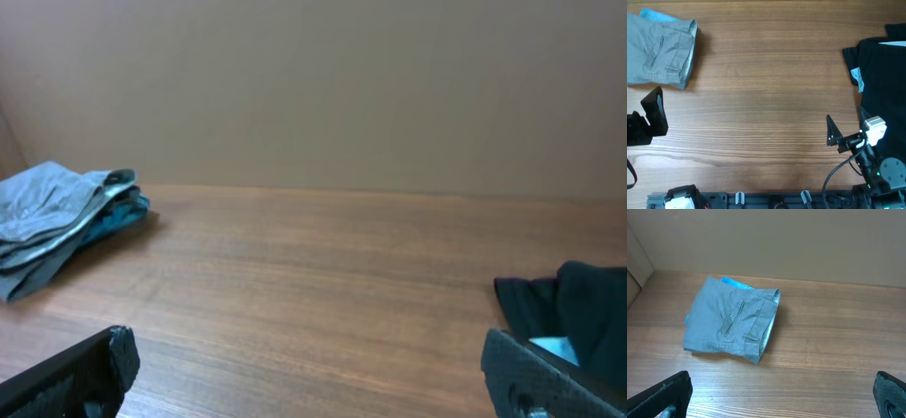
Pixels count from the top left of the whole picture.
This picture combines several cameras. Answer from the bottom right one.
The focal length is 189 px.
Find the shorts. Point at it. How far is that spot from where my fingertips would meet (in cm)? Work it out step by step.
Where the fingertips would meet: pixel (782, 380), depth ≈ 9.5 cm
Shorts: pixel (728, 322), depth ≈ 56.3 cm
Ahead = object depth − fingertip depth = 56.3 − 9.5 = 46.8 cm
Right of the fingertips ≈ -16.5 cm
Down from the fingertips ≈ -0.8 cm
Distance = √(ahead² + right² + down²) = √(46.8² + (-16.5)² + (-0.8)²) = 49.6 cm
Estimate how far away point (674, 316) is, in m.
0.650
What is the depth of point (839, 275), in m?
0.765
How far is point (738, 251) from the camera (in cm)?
69.3
